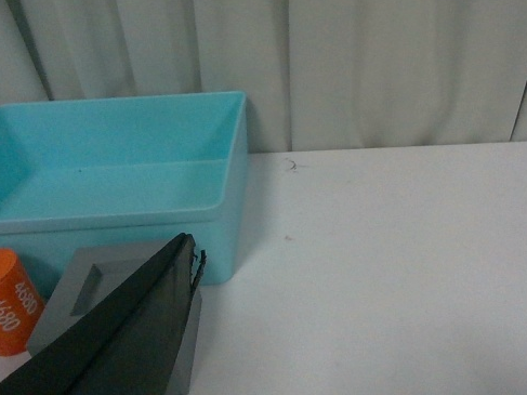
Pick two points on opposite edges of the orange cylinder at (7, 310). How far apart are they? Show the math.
Real size ≈ 9.0 cm
Endpoints: (7, 249), (7, 355)
Size in the image = 355 − 249 = 106 px
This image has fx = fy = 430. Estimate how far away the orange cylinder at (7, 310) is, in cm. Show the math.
Depth = focal length × real size / size in the image = 430 × 9.0 / 106 = 36.5 cm
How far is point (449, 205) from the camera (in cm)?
51.3
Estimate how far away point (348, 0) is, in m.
0.490
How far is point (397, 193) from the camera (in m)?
0.533
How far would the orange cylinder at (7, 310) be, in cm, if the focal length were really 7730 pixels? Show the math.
Depth = focal length × real size / size in the image = 7730 × 9.0 / 106 = 656.3 cm
